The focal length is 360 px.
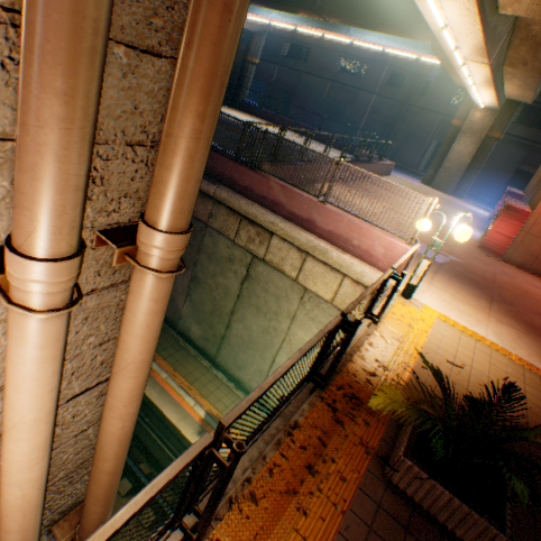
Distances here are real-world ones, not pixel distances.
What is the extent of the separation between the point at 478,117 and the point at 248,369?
78.8 ft

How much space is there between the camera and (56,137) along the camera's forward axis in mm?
883

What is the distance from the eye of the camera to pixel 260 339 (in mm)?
11963

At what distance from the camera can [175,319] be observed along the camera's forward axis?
14.0m

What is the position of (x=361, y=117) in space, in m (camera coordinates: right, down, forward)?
(10.02, -17.13, 39.61)

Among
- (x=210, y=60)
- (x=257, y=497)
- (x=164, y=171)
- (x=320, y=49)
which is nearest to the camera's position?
(x=210, y=60)

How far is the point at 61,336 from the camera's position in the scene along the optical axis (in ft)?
4.19

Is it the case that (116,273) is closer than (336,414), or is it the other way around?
(116,273)

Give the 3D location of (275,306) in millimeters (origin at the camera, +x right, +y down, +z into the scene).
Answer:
(104, 1082, 11350)

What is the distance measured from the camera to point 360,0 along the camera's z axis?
18136mm

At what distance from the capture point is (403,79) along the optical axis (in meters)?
38.7

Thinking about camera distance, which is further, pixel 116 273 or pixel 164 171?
pixel 116 273

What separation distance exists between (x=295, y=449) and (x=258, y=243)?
7402mm

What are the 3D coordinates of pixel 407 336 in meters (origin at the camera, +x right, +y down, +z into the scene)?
(2.57, 1.20, 7.27)

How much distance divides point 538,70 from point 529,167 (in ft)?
76.1

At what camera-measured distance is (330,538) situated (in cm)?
358

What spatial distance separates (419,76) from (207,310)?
3774 cm

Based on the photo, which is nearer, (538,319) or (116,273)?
(116,273)

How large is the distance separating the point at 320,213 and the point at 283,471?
716cm

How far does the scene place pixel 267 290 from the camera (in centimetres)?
1134

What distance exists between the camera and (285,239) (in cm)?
1051

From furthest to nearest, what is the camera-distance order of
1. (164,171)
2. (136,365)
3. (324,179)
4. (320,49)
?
(320,49), (324,179), (136,365), (164,171)

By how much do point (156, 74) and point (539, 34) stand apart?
648 inches
